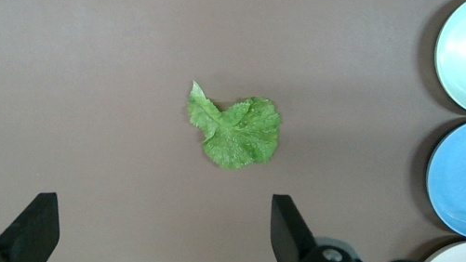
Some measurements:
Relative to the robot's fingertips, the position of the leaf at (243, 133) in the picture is higher.
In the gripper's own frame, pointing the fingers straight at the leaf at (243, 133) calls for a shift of 3.9 inches to the right and 2.4 inches down.
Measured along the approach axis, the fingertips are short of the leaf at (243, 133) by 16.2 inches.
